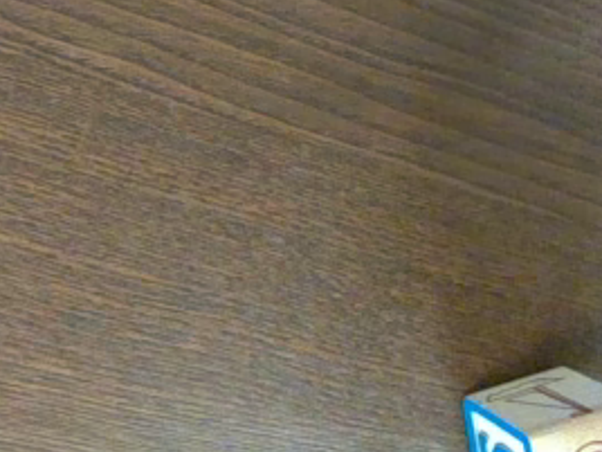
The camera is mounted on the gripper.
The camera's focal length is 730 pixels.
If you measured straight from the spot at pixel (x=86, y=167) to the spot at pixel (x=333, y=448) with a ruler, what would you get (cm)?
10.3
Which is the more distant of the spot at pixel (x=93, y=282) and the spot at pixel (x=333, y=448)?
spot at pixel (x=333, y=448)
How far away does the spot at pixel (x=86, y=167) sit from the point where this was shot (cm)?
17.6
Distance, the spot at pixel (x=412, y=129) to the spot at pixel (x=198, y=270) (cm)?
6.8
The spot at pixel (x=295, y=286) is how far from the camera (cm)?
19.8
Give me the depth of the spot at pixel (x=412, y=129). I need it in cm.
20.4
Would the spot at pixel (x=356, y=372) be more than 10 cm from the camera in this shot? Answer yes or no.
yes
